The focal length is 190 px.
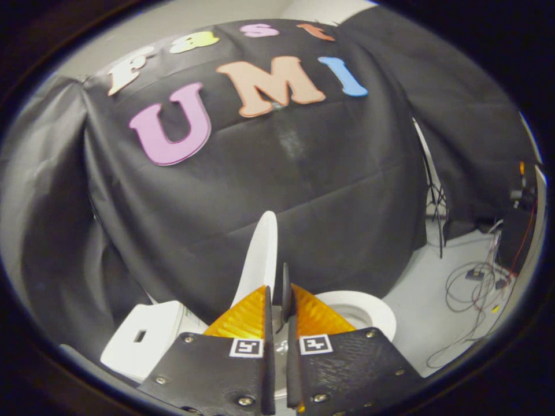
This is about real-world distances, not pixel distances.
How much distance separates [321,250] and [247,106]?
0.685 m

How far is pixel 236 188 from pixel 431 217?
4.690ft

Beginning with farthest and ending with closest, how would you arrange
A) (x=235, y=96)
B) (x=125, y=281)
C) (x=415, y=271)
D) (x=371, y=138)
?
1. (x=415, y=271)
2. (x=371, y=138)
3. (x=235, y=96)
4. (x=125, y=281)

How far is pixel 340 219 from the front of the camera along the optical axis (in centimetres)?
71.3

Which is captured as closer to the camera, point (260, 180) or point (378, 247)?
point (260, 180)

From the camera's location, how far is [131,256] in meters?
0.499

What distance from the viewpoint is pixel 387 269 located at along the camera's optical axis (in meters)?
0.787

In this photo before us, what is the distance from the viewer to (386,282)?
796mm

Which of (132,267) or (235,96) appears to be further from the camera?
(235,96)

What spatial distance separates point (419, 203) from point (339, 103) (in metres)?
0.720

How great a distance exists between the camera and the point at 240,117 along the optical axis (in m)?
0.597

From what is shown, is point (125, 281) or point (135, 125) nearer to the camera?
point (125, 281)

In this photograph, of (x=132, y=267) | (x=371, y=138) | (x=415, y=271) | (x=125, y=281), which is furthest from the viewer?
(x=415, y=271)

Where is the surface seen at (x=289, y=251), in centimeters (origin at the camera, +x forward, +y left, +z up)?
(68.5, -4.4, -18.3)

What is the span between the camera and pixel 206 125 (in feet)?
1.897

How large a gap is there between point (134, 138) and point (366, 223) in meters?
1.017

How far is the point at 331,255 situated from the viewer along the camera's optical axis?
71.6 centimetres

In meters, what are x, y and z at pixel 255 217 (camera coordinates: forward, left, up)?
(0.652, 0.075, -0.038)

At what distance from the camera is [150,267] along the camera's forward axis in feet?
1.765

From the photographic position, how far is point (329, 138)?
68.3 cm

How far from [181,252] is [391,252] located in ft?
3.038

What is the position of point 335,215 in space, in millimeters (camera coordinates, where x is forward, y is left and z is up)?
(708, -222, -33)

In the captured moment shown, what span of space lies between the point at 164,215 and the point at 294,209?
1.541ft
